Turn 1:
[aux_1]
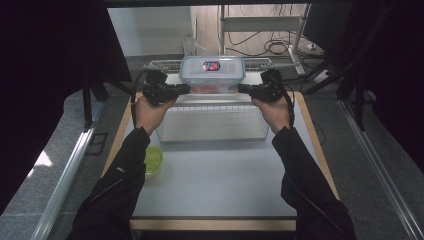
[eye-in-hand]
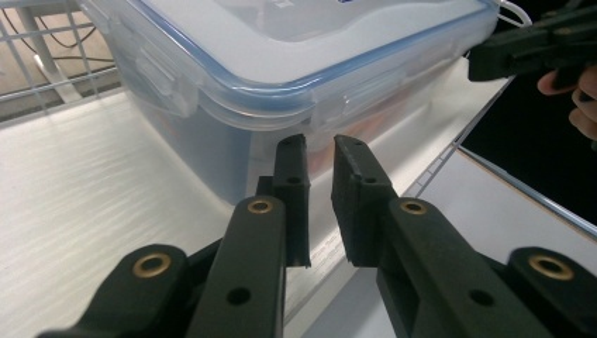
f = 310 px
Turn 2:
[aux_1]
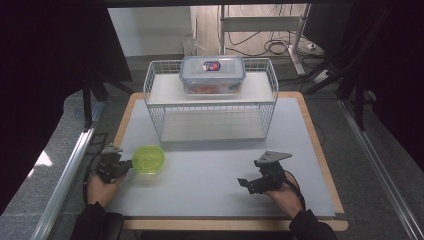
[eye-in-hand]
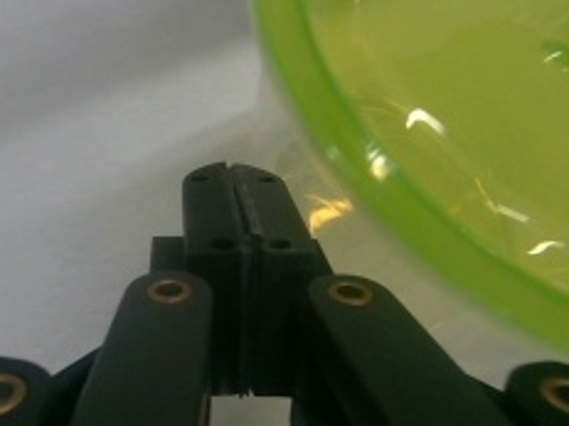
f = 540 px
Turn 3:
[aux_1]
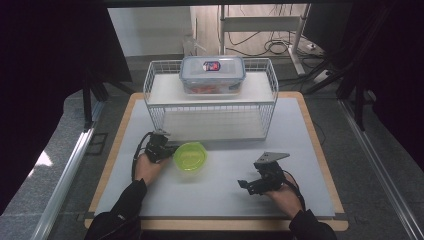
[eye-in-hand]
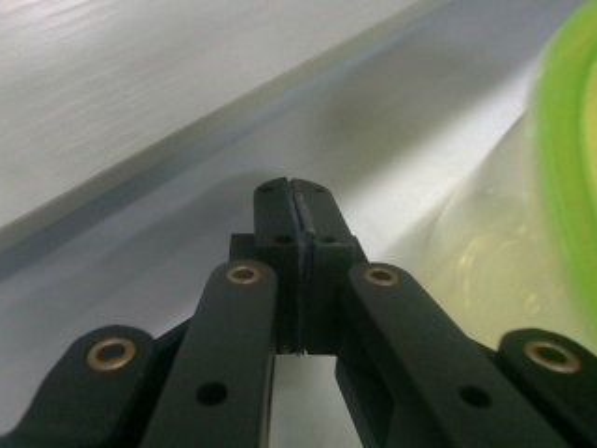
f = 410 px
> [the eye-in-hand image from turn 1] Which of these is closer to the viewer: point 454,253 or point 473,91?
Going with point 454,253.
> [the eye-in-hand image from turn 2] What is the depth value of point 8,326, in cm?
About 10.6cm from the camera.
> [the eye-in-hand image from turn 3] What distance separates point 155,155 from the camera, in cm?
Approximately 10.1cm.
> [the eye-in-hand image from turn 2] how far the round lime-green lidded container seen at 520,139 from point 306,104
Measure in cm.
Approximately 6.7cm.
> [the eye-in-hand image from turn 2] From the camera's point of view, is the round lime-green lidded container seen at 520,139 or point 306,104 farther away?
The round lime-green lidded container seen at 520,139 is more distant.
